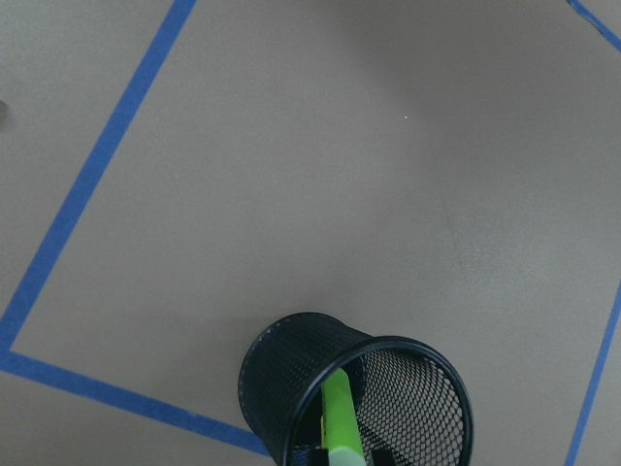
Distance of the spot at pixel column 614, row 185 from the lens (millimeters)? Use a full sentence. The camera is separated from the spot at pixel column 614, row 185 by 369 millimeters.
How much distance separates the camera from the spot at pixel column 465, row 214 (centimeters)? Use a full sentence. The camera is separated from the spot at pixel column 465, row 214 by 31.6 centimeters.
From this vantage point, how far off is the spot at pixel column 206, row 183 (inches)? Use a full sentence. The spot at pixel column 206, row 183 sits 10.0 inches from the camera.
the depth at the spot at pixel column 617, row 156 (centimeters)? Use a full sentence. From where the picture was taken, the spot at pixel column 617, row 156 is about 37.1 centimeters away.
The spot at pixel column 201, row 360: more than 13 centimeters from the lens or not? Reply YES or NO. YES
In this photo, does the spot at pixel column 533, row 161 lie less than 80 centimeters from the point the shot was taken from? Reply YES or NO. YES
